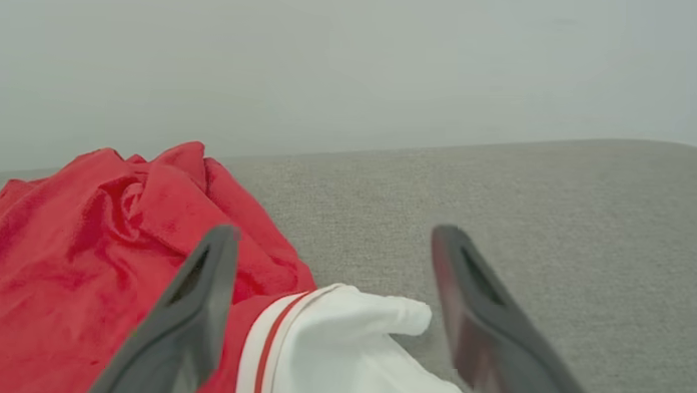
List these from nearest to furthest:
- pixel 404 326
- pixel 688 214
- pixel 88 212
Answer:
1. pixel 404 326
2. pixel 88 212
3. pixel 688 214

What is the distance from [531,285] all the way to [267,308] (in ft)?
0.540

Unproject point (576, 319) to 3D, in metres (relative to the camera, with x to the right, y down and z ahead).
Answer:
(0.128, 0.069, 0.278)

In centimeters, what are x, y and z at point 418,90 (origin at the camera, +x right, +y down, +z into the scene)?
(8.5, -13.0, 61.2)

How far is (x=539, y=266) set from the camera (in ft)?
1.034

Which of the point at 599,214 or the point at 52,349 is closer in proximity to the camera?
the point at 52,349

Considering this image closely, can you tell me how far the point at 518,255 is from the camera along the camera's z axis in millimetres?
323

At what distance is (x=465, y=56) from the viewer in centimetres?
59.1

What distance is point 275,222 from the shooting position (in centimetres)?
36.6

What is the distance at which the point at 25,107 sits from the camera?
2.061 ft

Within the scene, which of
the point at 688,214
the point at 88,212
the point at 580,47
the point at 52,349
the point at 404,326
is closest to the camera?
the point at 404,326

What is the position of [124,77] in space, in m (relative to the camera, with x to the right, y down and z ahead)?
(-0.280, -0.149, 0.605)

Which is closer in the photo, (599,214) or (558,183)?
(599,214)

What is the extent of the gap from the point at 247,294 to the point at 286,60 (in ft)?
1.236

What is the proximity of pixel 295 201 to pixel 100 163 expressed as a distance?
0.533 ft

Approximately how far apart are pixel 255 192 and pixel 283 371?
0.710 feet

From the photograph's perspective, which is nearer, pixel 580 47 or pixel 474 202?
pixel 474 202

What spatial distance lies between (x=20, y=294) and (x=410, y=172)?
0.304 meters

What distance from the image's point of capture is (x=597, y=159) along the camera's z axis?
0.439 meters

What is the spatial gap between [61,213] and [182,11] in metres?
0.313

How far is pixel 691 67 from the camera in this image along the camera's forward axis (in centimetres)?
60.0

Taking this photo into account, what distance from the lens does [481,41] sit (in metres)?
0.582

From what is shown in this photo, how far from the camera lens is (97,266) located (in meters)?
0.314
